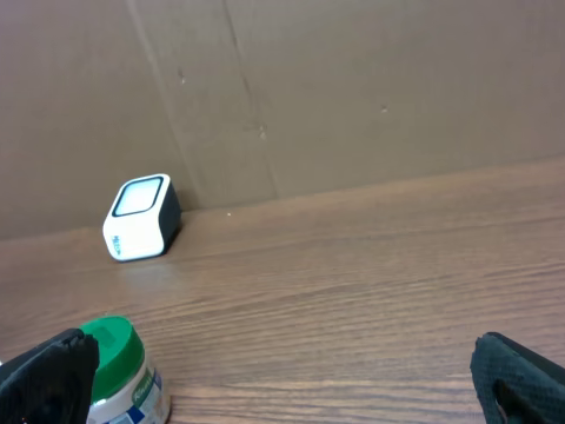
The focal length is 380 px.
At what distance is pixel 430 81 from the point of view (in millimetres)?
531

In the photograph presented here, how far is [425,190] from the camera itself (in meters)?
0.56

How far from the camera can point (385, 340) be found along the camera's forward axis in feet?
1.07

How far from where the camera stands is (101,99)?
0.64 meters

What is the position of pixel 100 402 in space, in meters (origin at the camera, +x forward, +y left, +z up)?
(0.256, 0.121, -0.127)

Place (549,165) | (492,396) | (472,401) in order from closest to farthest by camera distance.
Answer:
1. (492,396)
2. (472,401)
3. (549,165)

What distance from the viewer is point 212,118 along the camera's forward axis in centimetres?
61.9

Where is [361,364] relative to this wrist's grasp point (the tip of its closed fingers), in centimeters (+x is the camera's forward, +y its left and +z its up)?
(21.5, -6.3, -9.0)

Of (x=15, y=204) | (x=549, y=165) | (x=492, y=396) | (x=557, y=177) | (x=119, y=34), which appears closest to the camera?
(x=492, y=396)

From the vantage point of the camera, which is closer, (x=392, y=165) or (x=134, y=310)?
(x=134, y=310)

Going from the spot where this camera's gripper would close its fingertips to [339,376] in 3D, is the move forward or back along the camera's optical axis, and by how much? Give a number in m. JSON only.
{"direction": "forward", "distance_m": 0.212}

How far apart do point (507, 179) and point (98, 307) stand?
22.62 inches

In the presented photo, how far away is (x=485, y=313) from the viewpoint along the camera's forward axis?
1.064 ft

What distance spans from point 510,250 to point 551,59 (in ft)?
0.94

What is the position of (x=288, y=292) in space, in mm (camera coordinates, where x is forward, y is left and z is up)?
(419, -7, -88)

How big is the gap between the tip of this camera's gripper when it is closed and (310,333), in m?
0.27

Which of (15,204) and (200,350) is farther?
(15,204)

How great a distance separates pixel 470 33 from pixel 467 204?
0.742 feet

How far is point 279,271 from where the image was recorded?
1.514 ft

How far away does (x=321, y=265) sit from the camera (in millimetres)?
450

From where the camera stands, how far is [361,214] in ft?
1.76

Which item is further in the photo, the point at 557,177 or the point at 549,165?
the point at 549,165

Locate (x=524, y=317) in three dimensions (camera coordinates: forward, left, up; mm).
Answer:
(310, -201, -88)

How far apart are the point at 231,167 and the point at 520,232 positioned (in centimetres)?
43.7

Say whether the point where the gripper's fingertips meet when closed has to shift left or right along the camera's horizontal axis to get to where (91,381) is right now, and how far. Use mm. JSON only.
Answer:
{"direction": "left", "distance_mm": 48}

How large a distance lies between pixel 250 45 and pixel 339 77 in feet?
0.45

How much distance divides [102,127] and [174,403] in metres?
0.51
